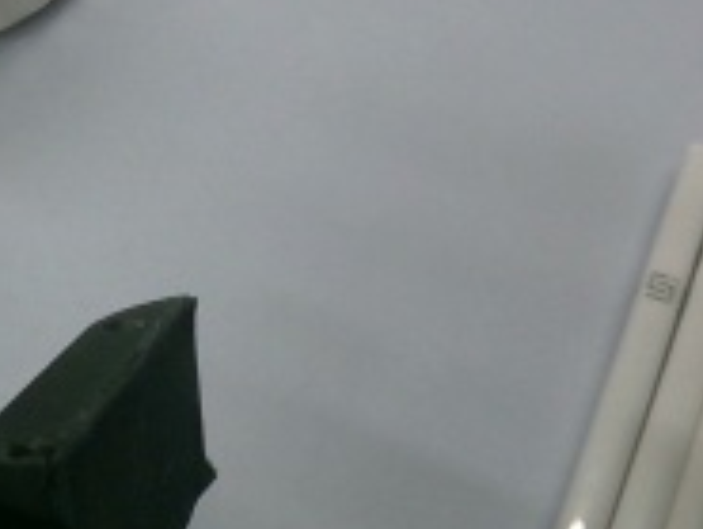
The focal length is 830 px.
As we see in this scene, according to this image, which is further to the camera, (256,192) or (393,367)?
(256,192)

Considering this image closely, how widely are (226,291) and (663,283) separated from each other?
0.074 m

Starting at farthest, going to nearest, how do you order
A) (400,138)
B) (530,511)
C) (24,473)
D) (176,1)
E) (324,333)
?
(176,1)
(400,138)
(324,333)
(530,511)
(24,473)

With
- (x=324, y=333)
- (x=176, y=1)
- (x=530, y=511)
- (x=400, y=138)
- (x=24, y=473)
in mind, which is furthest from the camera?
(x=176, y=1)

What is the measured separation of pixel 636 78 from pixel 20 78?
12.8cm

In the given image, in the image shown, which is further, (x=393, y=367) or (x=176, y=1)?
(x=176, y=1)

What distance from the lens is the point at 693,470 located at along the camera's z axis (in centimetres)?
11.2

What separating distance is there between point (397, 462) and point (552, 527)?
25 millimetres

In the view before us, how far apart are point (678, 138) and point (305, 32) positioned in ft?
0.264

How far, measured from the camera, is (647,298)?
0.420 ft

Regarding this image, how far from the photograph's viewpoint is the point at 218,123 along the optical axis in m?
0.168

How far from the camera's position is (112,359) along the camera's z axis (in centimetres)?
8.0

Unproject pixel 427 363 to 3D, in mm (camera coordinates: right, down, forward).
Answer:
(12, 16, 133)

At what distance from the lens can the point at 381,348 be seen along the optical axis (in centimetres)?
13.6

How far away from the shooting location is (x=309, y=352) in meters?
0.137

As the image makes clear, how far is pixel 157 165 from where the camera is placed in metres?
0.164

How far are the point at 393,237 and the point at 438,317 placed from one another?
0.061ft

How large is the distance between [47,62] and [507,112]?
0.324 ft

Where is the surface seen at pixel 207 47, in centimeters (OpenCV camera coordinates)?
(-3.0, -4.6, 18.1)

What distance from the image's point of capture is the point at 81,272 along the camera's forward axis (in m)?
0.153

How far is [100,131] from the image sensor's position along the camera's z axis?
0.171 m

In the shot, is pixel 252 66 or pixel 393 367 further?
pixel 252 66

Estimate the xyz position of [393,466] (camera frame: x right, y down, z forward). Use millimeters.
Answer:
(7, 31, 124)
